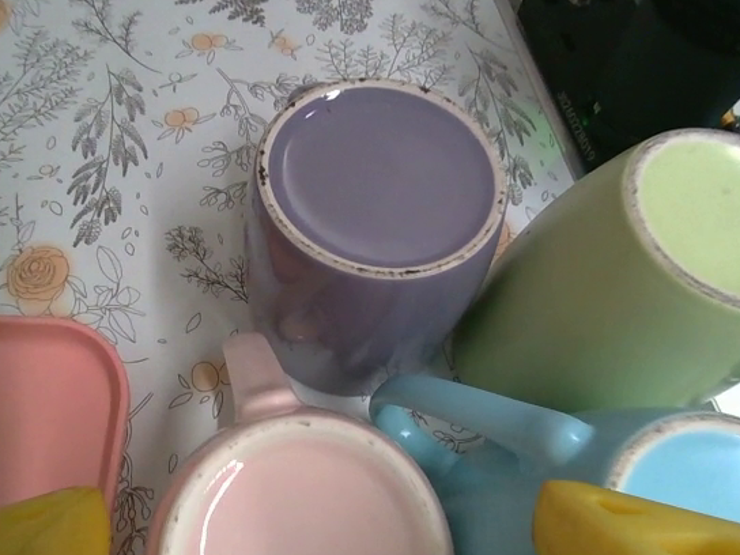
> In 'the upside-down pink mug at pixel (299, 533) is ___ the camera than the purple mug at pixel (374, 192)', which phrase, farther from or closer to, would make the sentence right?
Closer to.
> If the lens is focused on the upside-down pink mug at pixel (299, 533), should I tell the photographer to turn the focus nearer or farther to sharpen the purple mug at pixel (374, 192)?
Farther.
